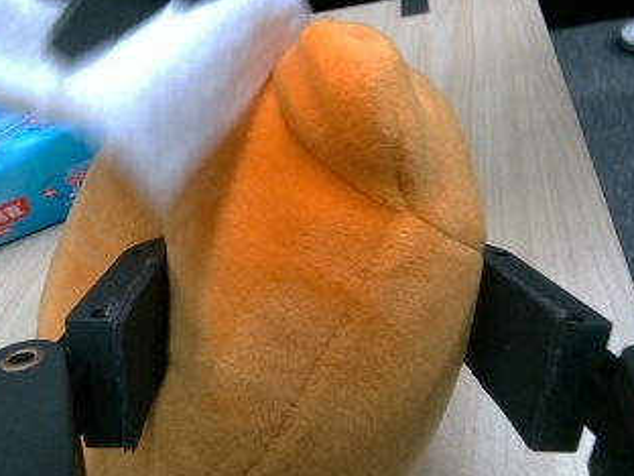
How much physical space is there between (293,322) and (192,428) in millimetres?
26

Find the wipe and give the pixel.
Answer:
(139, 76)

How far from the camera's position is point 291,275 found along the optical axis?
7.2cm

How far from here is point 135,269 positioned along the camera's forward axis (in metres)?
0.077

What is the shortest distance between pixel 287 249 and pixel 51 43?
50mm

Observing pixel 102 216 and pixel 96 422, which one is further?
pixel 102 216

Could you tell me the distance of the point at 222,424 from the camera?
72 mm

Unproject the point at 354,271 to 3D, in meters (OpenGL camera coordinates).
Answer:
(0.006, -0.005, -0.071)

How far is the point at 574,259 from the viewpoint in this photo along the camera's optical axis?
18.0cm

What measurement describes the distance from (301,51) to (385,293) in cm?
4.2

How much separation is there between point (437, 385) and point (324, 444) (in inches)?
0.87

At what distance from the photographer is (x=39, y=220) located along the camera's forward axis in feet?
0.834

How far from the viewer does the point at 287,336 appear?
0.072 m

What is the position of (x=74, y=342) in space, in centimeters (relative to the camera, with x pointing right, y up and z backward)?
(-3.6, -1.6, -6.2)

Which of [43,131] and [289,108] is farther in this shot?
[43,131]

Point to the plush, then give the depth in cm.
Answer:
(301, 300), 7.2 cm

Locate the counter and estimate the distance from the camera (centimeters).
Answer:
(533, 147), 22.7 centimeters

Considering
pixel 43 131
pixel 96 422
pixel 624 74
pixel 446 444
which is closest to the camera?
pixel 96 422

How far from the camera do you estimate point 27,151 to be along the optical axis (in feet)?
0.745

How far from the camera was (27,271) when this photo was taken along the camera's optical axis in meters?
0.241
